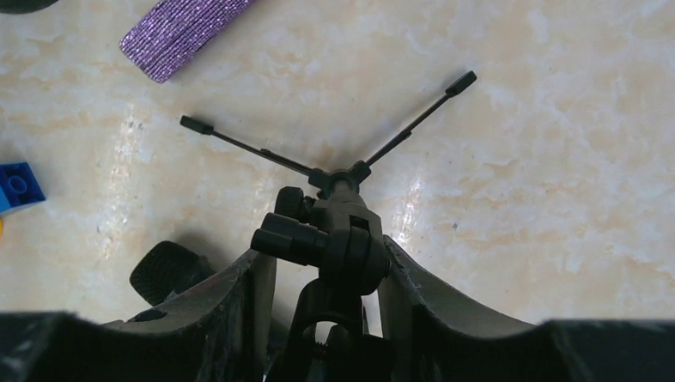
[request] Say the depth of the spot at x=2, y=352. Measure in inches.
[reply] 1.2 in
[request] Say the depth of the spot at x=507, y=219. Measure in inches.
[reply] 11.6 in
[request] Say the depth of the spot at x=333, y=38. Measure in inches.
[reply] 10.7 in
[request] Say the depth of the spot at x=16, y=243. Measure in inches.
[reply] 11.2 in
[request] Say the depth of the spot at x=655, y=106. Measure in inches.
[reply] 11.2 in
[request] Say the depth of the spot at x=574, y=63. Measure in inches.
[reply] 11.0 in
